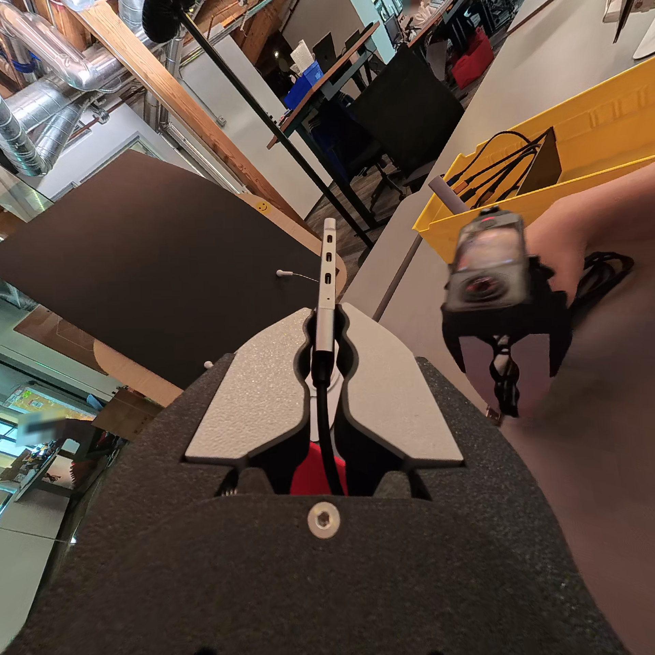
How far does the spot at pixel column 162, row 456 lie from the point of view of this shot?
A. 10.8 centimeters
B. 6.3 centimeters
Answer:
B.
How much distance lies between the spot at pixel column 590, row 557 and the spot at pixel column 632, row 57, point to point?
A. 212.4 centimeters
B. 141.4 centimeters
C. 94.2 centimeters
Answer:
C.
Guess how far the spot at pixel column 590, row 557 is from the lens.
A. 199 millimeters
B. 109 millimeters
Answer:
A.
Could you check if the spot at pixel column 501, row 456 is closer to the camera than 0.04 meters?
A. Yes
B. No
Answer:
B.
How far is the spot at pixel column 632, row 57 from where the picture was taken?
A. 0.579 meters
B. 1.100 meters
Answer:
A.
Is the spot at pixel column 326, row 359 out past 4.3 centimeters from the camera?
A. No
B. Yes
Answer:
B.
